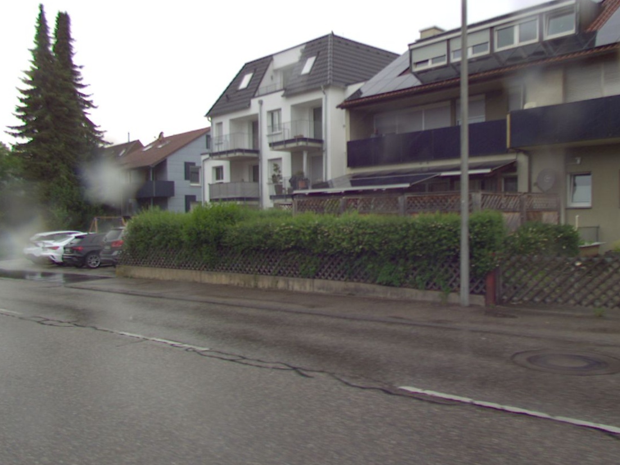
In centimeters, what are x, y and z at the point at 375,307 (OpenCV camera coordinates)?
(125, 139, 1068)

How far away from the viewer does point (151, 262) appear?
1790cm

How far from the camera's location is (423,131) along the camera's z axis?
75.1ft

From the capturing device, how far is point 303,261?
13425 mm

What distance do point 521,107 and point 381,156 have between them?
6.80 metres

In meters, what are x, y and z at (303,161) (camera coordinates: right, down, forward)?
(-0.33, -3.63, 29.68)

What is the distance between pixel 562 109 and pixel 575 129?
2.40 ft

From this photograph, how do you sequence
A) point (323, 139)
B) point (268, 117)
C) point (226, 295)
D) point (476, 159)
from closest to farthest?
point (226, 295) → point (476, 159) → point (323, 139) → point (268, 117)

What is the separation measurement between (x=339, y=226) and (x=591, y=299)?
531 centimetres

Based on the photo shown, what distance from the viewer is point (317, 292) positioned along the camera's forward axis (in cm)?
1304

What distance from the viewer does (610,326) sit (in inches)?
333

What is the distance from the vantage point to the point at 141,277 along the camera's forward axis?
59.8 ft

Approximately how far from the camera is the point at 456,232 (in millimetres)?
10468

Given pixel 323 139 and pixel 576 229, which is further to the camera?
pixel 323 139

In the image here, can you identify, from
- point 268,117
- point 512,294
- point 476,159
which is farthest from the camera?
point 268,117

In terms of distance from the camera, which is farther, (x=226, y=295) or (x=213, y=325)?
(x=213, y=325)

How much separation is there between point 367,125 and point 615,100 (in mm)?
12680

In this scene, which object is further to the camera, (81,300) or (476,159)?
(476,159)

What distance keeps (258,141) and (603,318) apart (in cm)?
3135

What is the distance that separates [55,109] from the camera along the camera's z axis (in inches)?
1613

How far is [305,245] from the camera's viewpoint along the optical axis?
1324 cm

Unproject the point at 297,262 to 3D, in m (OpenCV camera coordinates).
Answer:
(-0.29, 0.70, 13.59)

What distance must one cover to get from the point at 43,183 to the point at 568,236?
37.6 metres
